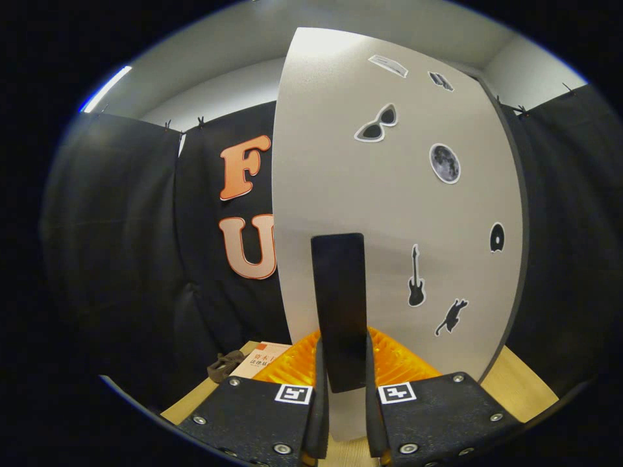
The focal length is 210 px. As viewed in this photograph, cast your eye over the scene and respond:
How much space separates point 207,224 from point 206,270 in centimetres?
25.8

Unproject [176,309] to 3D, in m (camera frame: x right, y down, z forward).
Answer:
(-0.721, 0.431, 0.875)

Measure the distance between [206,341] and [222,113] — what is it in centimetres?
148.0

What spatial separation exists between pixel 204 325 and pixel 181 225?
613mm

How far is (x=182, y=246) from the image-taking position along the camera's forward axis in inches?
38.71

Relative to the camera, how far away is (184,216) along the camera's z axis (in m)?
0.99

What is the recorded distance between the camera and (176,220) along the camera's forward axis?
98.5 centimetres

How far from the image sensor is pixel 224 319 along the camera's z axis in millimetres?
965

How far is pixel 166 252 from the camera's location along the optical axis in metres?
0.91

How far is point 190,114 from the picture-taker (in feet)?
3.47

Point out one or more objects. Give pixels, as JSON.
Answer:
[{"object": "book", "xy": [266, 360]}]

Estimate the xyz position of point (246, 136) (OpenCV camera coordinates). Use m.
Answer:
(-0.339, -0.550, 0.927)

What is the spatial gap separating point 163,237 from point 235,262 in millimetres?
440

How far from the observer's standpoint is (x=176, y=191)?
99.2 cm

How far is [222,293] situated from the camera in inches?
38.01
